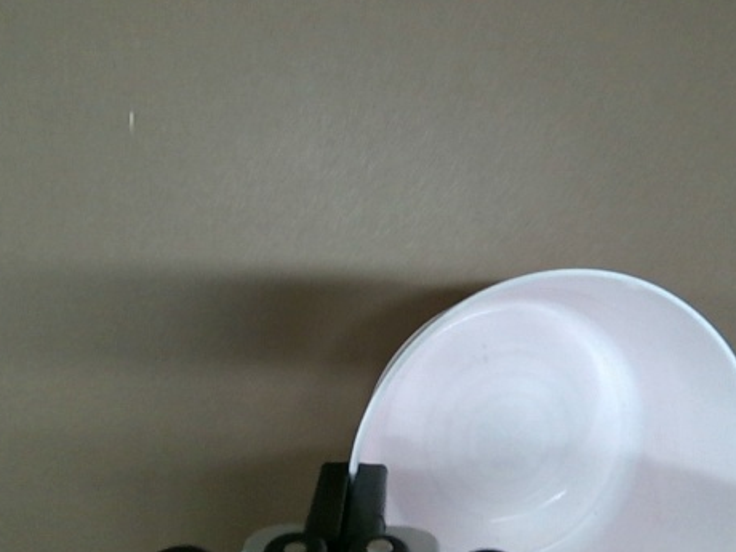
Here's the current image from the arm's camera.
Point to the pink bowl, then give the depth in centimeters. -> [578, 436], 21 cm
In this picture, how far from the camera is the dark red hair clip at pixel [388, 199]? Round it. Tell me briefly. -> I don't see the dark red hair clip anywhere in the frame.
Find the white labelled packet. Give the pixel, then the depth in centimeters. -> There isn't a white labelled packet in this view.
